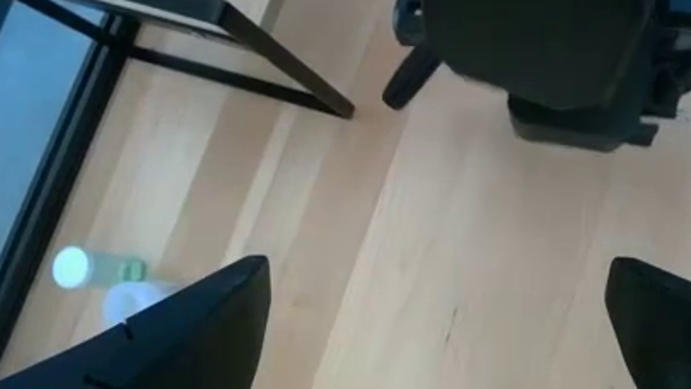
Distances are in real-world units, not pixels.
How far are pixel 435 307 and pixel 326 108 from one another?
6.34 inches

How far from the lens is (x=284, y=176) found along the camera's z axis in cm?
40.6

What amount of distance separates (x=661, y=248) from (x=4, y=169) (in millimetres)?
1705

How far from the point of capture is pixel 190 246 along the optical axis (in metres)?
0.416

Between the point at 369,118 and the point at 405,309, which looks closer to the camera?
the point at 405,309

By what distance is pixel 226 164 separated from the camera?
42.1cm

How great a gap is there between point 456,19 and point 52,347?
41.4 centimetres

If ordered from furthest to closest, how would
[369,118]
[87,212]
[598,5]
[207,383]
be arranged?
[87,212], [369,118], [598,5], [207,383]

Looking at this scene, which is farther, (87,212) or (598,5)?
(87,212)

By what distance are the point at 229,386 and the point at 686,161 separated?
0.336 m

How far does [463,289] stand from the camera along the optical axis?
1.160 ft

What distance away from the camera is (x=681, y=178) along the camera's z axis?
1.074 ft

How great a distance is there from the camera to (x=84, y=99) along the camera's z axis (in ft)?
1.481

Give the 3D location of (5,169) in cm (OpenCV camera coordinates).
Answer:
(-93.5, -6.8, 159.1)

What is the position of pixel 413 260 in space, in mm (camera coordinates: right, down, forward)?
(46, 44, 367)

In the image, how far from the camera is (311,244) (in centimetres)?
38.9

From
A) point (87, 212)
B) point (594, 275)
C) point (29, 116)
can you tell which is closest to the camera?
point (594, 275)

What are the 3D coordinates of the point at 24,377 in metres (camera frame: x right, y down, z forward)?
(-0.036, 0.021, 0.065)

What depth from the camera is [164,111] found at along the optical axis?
44.6 cm

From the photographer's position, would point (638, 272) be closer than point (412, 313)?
Yes

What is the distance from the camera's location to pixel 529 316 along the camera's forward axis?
0.338 meters

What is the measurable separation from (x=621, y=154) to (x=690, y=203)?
0.050 m

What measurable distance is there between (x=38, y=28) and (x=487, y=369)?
5.723 feet
